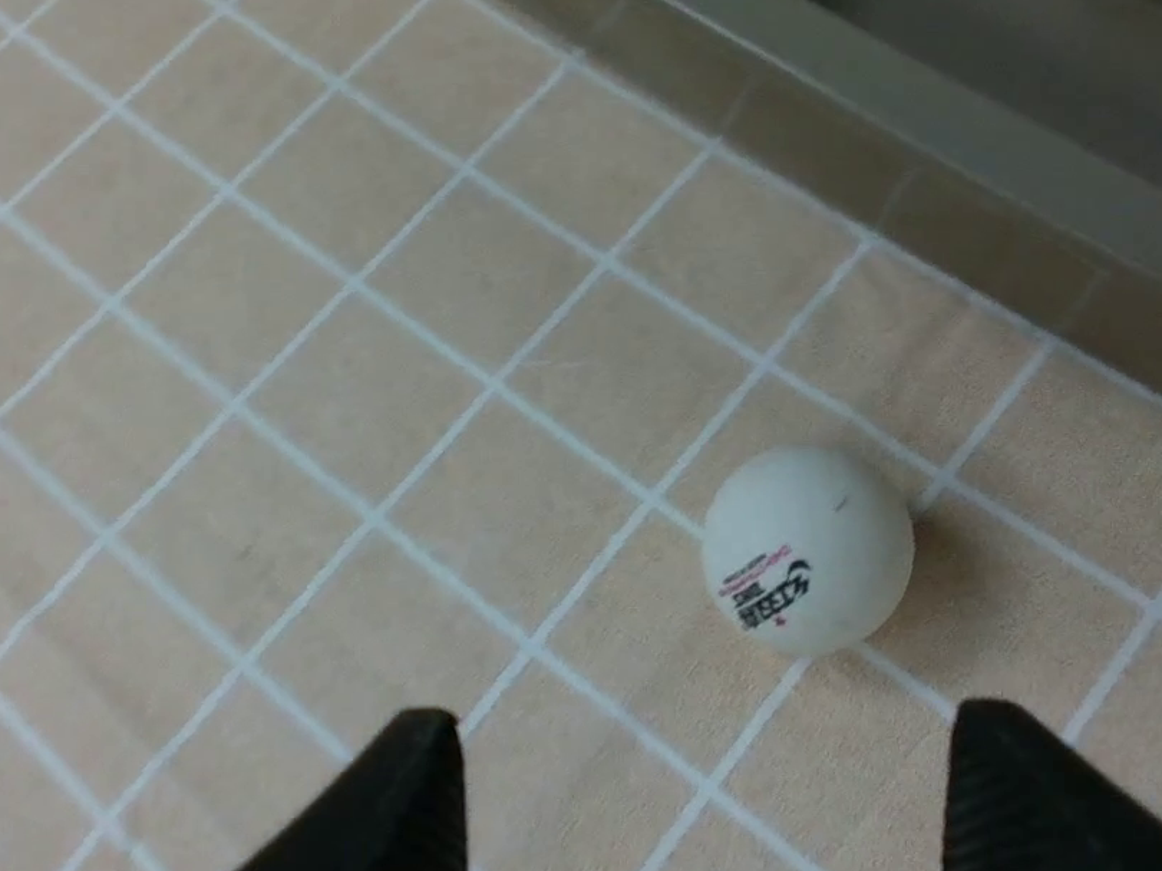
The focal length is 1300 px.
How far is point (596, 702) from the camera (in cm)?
26.5
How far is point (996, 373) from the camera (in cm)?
28.6
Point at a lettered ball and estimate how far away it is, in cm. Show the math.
Position in the image: (808, 550)
Endpoints: (723, 484), (892, 615)
Size in pixels = √((892 - 723)² + (615 - 484)²) = 214 px
Physical size ≈ 4.0 cm
Depth = focal length · physical size / size in pixels = 1300 · 4.0 / 214 = 24.3 cm
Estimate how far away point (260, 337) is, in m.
0.32
